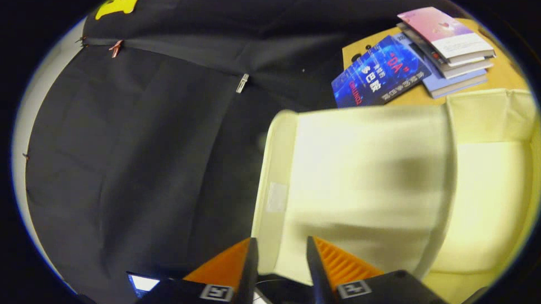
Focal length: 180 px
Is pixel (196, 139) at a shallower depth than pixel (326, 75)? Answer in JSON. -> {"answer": true}
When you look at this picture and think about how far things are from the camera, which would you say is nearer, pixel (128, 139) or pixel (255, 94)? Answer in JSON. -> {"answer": "pixel (128, 139)"}
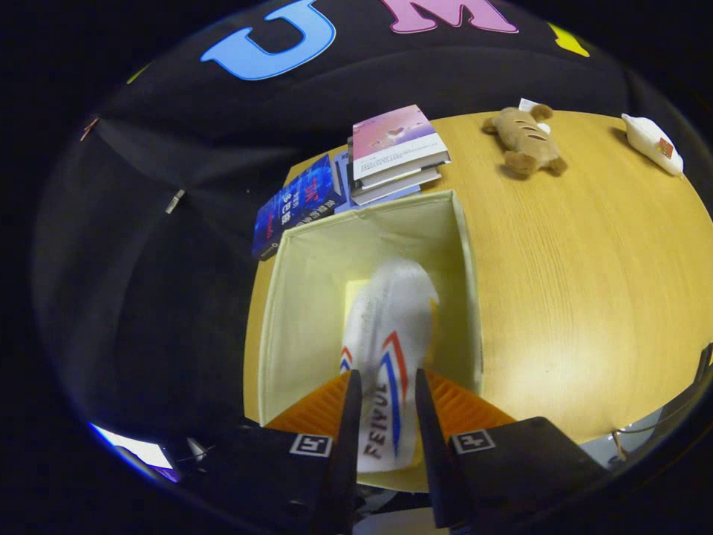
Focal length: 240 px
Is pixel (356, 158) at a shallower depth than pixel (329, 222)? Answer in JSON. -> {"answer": false}
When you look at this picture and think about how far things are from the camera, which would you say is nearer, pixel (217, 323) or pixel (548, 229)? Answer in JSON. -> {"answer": "pixel (548, 229)"}
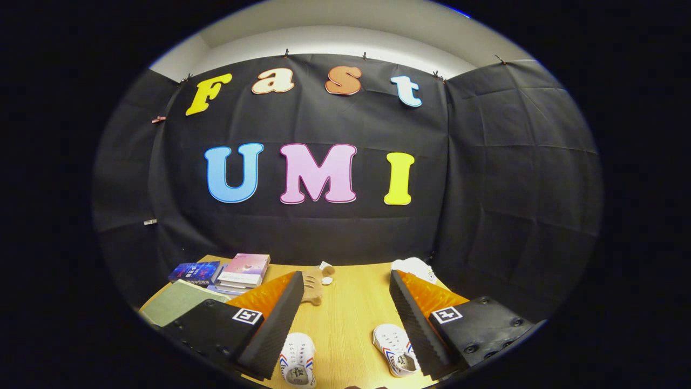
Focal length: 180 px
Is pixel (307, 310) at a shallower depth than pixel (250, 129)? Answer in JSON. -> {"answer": true}
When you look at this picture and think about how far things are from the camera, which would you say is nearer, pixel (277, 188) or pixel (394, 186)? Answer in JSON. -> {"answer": "pixel (277, 188)"}
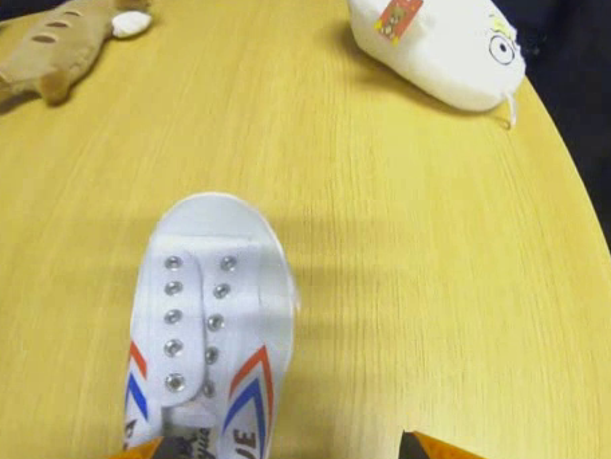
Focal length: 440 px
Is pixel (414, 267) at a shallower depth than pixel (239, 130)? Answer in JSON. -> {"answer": true}
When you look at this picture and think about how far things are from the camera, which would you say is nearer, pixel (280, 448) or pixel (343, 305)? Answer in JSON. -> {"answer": "pixel (280, 448)"}
